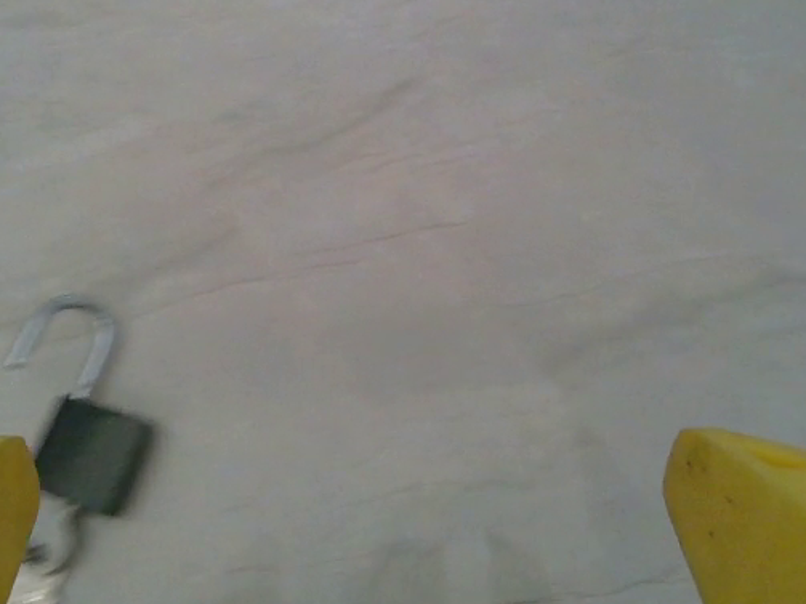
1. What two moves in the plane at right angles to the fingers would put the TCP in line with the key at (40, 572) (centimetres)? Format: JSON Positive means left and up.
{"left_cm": 8.8, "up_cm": -9.6}
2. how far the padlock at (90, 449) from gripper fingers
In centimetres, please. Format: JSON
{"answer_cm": 12.8}
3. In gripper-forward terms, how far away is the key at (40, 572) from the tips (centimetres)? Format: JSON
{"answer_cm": 5.0}
